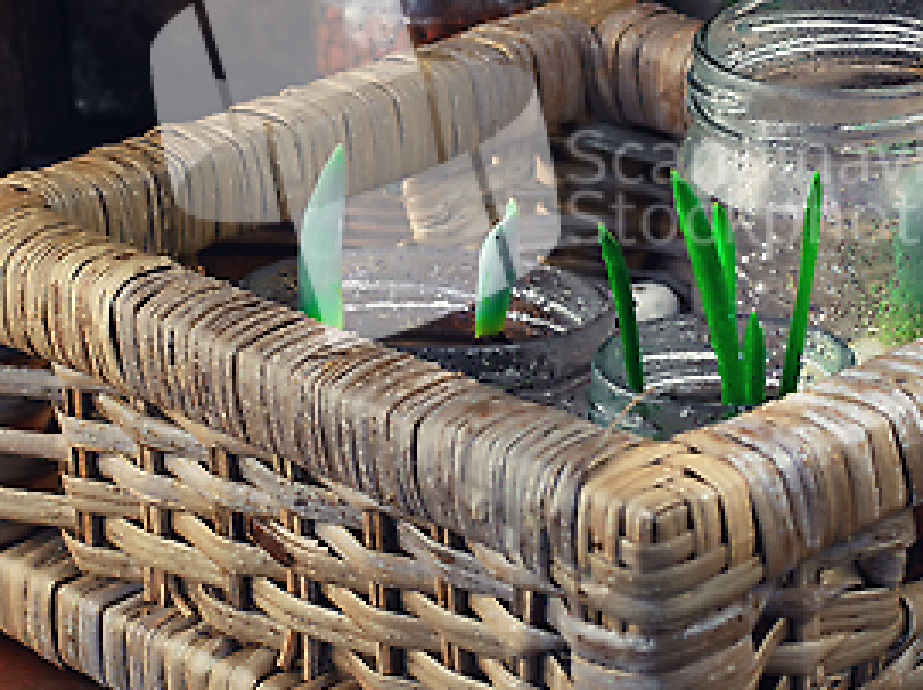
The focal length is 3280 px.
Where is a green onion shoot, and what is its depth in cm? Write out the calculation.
Location: (801, 285)
Endpoints: (784, 394), (818, 175)
Size in pixels = √((818 - 784)² + (394 - 175)²) = 222 px
Physical size ≈ 4.8 cm
Distance = focal length × physical size / size in pixels = 3280 × 4.8 / 222 = 70.9 cm
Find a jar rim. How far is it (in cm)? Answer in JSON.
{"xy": [842, 29], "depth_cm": 79.9}
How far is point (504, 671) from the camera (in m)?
0.674
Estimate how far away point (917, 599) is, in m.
0.678
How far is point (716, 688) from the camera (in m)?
0.645
